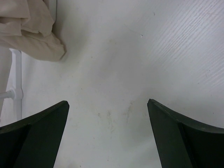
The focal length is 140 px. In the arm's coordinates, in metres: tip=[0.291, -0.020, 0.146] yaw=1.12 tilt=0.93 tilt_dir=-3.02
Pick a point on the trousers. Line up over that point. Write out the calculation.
Trousers: pixel (33, 35)
Where the gripper would land: (150, 87)
Error right in the picture: about -0.236 m
Error up in the picture: about 0.111 m
Picture right, in the arm's axes = (cos(yaw), sin(yaw)) = (cos(1.12), sin(1.12)) = (0.436, 0.900)
Picture up, in the arm's axes = (-sin(yaw), cos(yaw)) = (-0.900, 0.436)
Move = error right * picture right + error up * picture up = -0.236 * (0.436, 0.900) + 0.111 * (-0.900, 0.436) = (-0.203, -0.164) m
Target = tip + move = (0.291, -0.020) + (-0.203, -0.164) = (0.088, -0.184) m
Distance to move = sqrt((-0.203)^2 + (-0.164)^2) = 0.261 m
Already lined up (within 0.02 m)? 0.261 >= 0.02, so no
